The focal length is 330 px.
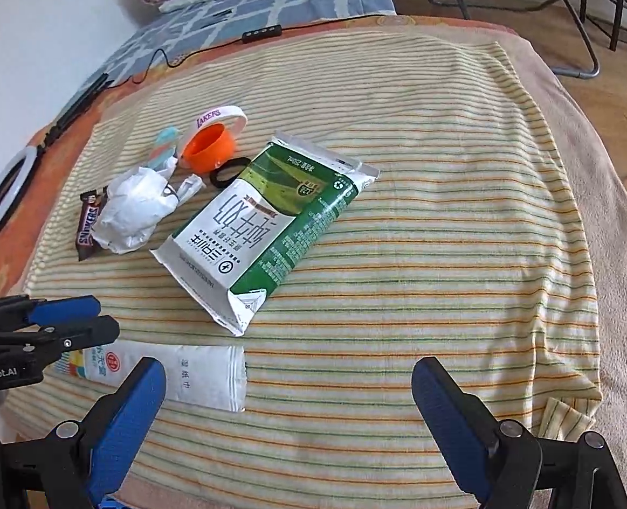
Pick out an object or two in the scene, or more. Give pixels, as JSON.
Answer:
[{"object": "white ring light", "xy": [5, 192]}]

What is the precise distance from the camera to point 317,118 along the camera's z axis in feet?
0.94

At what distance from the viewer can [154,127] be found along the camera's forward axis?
356 mm

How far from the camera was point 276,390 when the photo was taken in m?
0.18

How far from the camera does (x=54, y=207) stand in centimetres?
37.8

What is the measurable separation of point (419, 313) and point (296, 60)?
32.6cm

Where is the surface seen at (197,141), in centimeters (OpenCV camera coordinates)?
(-10.2, -10.2, 27.0)

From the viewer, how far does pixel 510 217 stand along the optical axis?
202 millimetres

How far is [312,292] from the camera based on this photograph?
206mm

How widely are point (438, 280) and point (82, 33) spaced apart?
4.368 ft

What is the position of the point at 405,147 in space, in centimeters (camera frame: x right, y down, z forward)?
(7.4, -8.6, 25.0)

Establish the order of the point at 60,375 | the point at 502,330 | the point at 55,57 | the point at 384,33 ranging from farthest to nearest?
the point at 55,57, the point at 384,33, the point at 60,375, the point at 502,330

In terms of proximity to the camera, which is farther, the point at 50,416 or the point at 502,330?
the point at 50,416

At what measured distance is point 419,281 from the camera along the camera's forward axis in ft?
0.64

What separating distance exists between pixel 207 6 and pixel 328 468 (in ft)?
3.95

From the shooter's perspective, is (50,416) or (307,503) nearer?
(307,503)

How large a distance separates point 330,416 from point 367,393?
25 mm

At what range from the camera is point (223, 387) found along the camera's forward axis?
0.588 feet
